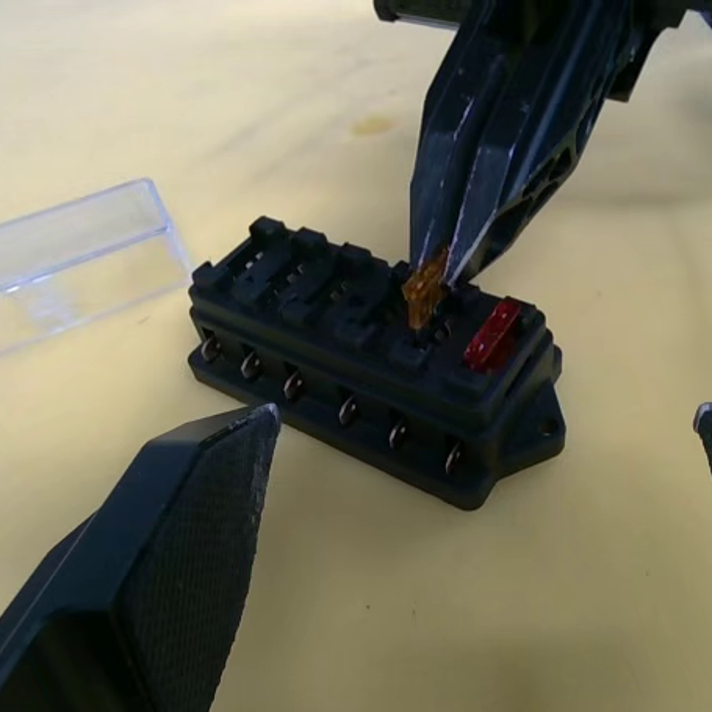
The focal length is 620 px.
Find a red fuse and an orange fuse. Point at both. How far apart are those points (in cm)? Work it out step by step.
Red fuse: at (492, 329), depth ≈ 13.4 cm
Orange fuse: at (424, 291), depth ≈ 13.0 cm
Offset in the image plane ≈ 1.6 cm
Depth offset = 13.4 − 13.0 = 0.4 cm
Straight-line distance = √(offset in the image plane² + depth offset²) = √(1.6² + 0.4²) = 1.6 cm
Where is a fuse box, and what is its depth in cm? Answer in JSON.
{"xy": [374, 357], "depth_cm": 14.0}
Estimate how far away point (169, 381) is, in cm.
18.3
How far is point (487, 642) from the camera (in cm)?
12.3
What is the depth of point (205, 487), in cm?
7.4
